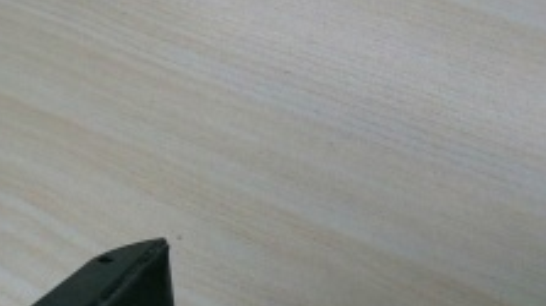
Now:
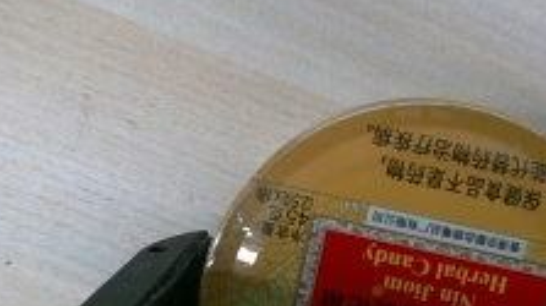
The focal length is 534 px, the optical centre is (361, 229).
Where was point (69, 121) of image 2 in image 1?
out of view
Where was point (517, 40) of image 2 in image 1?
out of view
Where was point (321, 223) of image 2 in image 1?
out of view
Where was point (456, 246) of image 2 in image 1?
out of view
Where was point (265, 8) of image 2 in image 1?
out of view
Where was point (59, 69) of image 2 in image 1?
out of view
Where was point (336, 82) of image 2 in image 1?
out of view
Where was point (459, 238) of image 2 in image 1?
out of view
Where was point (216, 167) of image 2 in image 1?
out of view
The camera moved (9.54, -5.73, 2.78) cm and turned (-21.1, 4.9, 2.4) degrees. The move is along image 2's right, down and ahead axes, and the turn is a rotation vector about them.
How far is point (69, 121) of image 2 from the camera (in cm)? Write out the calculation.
In image 1: out of view, so can't triangulate
Depth by eye ~ 10.4 cm
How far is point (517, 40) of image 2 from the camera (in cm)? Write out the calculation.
In image 1: out of view, so can't triangulate
Depth by eye ~ 10.1 cm
